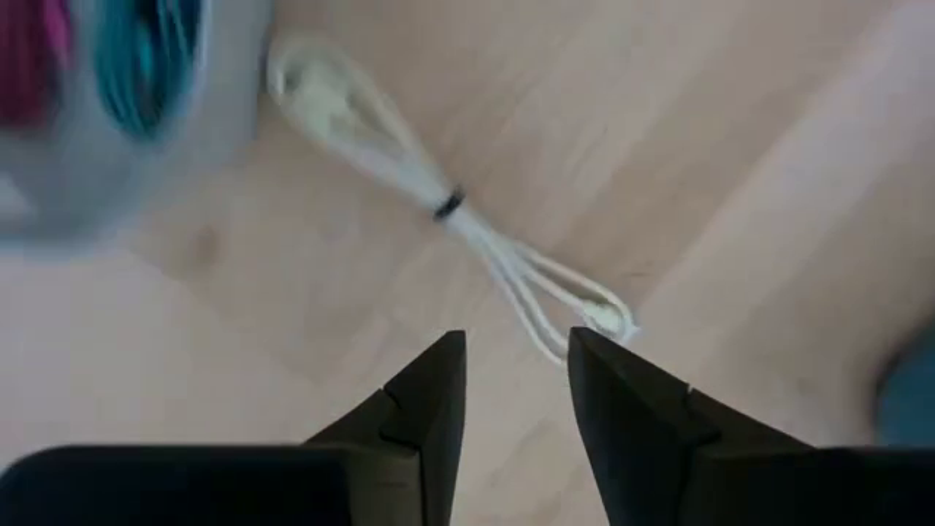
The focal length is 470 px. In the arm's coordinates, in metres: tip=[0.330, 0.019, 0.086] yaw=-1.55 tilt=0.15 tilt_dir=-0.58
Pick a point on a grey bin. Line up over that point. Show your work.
Grey bin: at (88, 119)
Spot straight below the gripper: (478, 261)
Error right in the picture: about -0.139 m
Error up in the picture: about 0.055 m
Picture right, in the arm's axes = (cos(yaw), sin(yaw)) = (cos(-1.55), sin(-1.55)) = (0.021, -1.000)
Picture up, in the arm's axes = (-sin(yaw), cos(yaw)) = (1.000, 0.021)
Move = error right * picture right + error up * picture up = -0.139 * (0.021, -1.000) + 0.055 * (1.000, 0.021) = (0.052, 0.140) m
New position = tip + move = (0.330, 0.019) + (0.052, 0.140) = (0.382, 0.159) m
Distance to move = sqrt(0.052^2 + 0.140^2) = 0.149 m
Lined up already (within 0.02 m)? 0.149 >= 0.02, so no
